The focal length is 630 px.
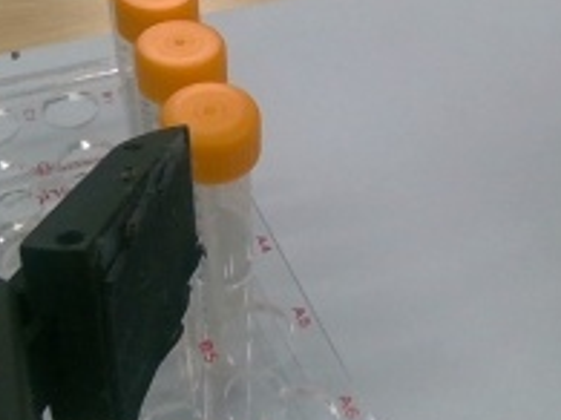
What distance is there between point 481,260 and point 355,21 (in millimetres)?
173

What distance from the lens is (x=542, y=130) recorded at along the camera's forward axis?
30.8 cm

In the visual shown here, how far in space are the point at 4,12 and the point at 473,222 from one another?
0.305 metres

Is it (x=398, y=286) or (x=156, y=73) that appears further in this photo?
(x=398, y=286)

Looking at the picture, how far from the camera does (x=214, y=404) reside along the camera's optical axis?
0.477 feet

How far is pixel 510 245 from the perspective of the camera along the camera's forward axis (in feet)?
0.861

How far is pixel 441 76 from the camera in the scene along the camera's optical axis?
33.2 cm

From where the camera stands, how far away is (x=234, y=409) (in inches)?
5.69

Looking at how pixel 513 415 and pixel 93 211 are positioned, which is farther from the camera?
pixel 513 415

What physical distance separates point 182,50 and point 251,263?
0.059 metres

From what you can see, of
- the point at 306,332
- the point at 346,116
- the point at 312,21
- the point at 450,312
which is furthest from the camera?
the point at 312,21

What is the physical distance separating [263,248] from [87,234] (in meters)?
0.102

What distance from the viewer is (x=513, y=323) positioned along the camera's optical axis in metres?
0.239

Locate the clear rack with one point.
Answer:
(286, 418)

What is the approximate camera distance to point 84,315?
0.231 ft

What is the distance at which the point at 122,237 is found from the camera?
0.247ft

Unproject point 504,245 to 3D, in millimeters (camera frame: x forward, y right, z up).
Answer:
(262, 96, -15)

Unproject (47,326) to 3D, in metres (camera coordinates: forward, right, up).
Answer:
(0.071, -0.025, -0.012)
